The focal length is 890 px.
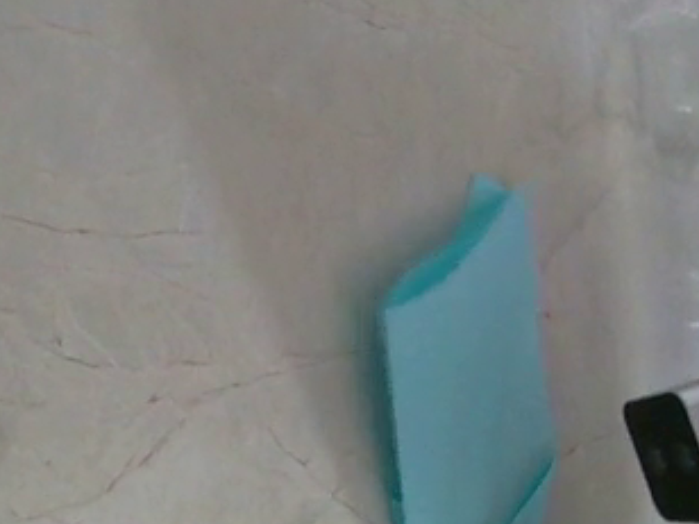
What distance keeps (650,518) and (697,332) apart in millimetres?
96

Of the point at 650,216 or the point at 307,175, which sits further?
the point at 650,216

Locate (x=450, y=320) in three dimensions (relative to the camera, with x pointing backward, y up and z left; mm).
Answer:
(-255, -17, -28)

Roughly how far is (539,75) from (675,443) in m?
0.12

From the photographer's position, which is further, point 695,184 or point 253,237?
point 695,184

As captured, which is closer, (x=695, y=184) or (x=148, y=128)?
(x=148, y=128)

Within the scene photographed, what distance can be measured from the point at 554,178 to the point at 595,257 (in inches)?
1.75

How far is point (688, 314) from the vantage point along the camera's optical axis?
16.73 inches

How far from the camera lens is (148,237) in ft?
0.55

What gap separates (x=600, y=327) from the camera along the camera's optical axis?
0.34 metres

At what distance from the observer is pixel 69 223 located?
0.506 feet

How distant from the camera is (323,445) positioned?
8.29 inches

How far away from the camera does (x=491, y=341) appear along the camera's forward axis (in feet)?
0.90

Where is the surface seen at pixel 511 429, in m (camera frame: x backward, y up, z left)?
(-0.287, -0.054, -0.052)

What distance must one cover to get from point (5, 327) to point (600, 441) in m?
0.26

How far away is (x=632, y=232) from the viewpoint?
36.7 centimetres

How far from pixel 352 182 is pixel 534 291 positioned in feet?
0.34

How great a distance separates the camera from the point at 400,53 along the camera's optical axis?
236 millimetres

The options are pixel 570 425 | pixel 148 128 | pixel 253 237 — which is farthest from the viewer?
pixel 570 425

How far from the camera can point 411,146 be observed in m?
0.24

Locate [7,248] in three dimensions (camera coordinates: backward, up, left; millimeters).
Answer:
(-144, 2, 57)

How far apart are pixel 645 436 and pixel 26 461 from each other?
20.5 cm

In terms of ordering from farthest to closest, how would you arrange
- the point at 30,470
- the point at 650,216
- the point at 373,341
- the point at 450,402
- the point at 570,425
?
1. the point at 650,216
2. the point at 570,425
3. the point at 450,402
4. the point at 373,341
5. the point at 30,470
